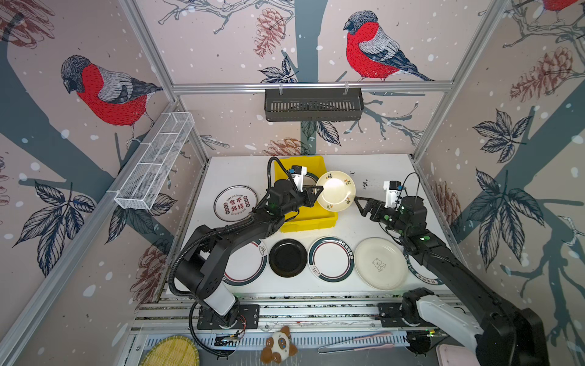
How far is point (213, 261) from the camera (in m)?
0.454
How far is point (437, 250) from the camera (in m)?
0.563
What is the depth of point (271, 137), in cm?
120.7
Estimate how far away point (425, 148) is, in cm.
121.5
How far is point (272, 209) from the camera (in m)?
0.694
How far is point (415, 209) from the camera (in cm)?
59.5
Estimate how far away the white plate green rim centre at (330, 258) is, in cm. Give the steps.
Actual size ≈ 18.1 cm
Edges: (320, 279), (341, 238)
Size in the image = √((341 − 320)² + (279 − 238)²) = 46 px
Focal length ≈ 220 px
Distance from the camera = focal length × actual size / size in the image = 220 × 18.1 / 46 = 86.6 cm
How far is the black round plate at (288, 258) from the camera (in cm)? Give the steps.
Actual size ≈ 14.6 cm
Edges: (272, 269), (303, 246)
Size in the image = √((303 − 272)² + (269 − 246)²) = 39 px
Distance from the camera = focal length × actual size / size in the image = 220 × 14.6 / 39 = 82.4 cm
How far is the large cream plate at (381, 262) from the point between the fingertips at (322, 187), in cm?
37.4
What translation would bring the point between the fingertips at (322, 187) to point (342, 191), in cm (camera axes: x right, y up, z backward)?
7.4, -1.5, -0.1
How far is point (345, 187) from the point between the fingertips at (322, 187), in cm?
8.9
